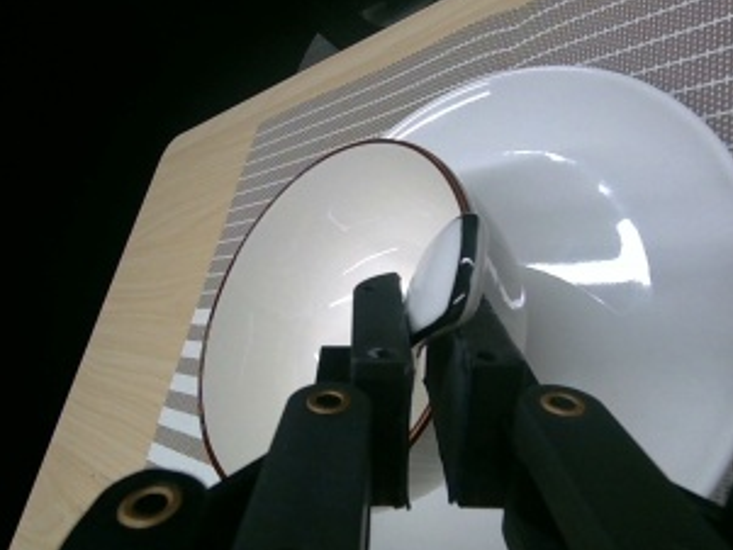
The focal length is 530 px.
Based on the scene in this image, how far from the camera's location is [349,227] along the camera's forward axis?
194mm

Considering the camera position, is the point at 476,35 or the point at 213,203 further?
the point at 213,203

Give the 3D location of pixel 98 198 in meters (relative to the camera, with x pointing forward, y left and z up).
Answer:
(1.052, 0.538, 0.154)

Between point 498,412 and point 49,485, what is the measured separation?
1.587 ft

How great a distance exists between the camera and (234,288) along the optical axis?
0.199 m

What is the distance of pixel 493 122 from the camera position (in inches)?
8.46

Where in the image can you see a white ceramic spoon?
[441,285]

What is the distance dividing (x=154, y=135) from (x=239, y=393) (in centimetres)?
109.0

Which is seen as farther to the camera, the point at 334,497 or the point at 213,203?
the point at 213,203

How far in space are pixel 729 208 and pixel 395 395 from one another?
12.1cm

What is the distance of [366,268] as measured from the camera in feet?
0.652

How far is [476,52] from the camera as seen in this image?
10.19 inches

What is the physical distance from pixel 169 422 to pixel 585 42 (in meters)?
0.307

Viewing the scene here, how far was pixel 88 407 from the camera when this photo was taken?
17.08 inches

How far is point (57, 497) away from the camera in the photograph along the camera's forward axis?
411mm

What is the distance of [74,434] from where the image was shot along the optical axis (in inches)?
17.08

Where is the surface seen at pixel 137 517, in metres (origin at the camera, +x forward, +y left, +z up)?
(0.051, 0.022, -0.023)

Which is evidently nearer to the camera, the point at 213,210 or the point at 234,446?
the point at 234,446
